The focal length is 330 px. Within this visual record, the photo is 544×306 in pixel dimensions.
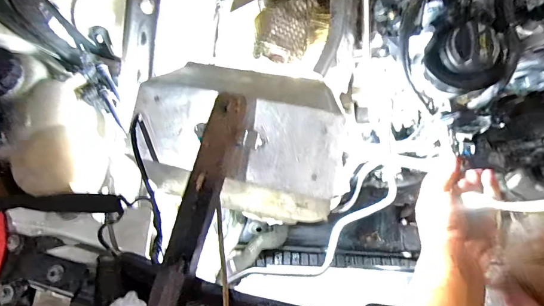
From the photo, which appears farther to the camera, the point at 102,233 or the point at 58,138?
the point at 58,138

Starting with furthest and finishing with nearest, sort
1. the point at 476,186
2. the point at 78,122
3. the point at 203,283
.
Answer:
1. the point at 78,122
2. the point at 476,186
3. the point at 203,283

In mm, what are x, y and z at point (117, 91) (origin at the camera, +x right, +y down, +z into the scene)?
(-200, -80, 431)

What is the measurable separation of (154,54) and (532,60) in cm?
46.5

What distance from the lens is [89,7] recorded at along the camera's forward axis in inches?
18.83

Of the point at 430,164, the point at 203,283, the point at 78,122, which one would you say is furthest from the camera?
the point at 430,164

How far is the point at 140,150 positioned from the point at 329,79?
0.751 feet

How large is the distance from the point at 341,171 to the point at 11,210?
437 mm

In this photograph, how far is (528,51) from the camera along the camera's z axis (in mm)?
377

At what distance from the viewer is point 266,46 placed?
393mm

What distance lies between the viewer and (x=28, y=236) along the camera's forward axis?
0.39m

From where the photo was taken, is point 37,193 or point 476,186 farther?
point 37,193

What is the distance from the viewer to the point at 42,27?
0.46 m

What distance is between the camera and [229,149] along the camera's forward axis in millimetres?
341

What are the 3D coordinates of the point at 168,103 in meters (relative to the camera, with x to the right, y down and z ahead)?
(-0.117, -0.056, 0.376)

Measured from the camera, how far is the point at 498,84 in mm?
371

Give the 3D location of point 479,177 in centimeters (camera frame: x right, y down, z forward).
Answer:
(21.7, 2.6, 35.1)

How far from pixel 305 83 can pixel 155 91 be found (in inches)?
6.69

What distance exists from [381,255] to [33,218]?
2.514 ft

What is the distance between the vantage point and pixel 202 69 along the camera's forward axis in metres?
0.39

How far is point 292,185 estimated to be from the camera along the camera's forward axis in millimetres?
348

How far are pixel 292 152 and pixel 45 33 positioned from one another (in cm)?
38.7

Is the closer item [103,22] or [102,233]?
[102,233]
